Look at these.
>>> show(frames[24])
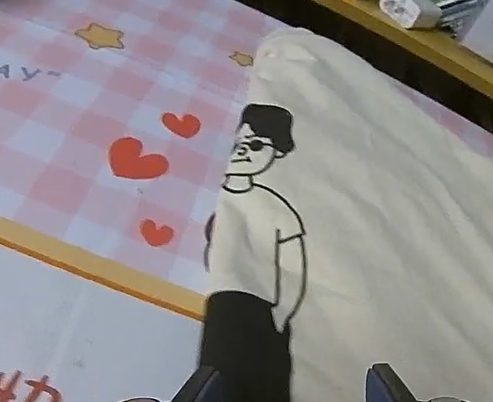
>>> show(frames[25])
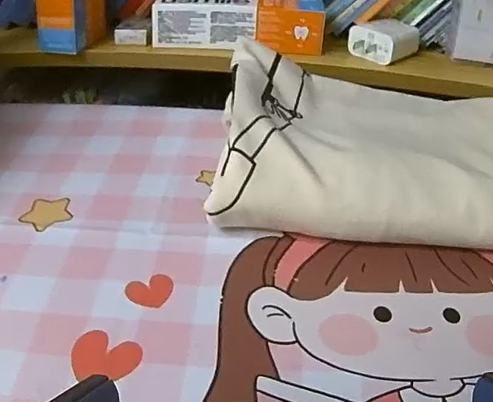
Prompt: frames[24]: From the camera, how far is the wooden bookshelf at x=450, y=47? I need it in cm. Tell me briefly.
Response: Looks like 51.6 centimeters.

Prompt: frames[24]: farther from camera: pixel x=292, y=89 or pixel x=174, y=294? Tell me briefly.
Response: That's pixel x=292, y=89.

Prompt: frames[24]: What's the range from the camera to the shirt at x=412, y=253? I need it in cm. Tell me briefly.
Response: I'd estimate 28.1 centimeters.

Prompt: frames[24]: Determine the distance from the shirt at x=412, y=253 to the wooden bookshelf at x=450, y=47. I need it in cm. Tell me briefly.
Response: The distance is about 32.1 centimeters.

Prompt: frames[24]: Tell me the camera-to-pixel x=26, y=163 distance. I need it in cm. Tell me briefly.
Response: Close to 25.9 centimeters.

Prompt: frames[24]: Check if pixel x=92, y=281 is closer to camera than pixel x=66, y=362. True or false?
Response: false

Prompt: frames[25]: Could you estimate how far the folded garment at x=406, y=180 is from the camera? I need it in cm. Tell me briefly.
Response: About 28.4 centimeters from the camera.

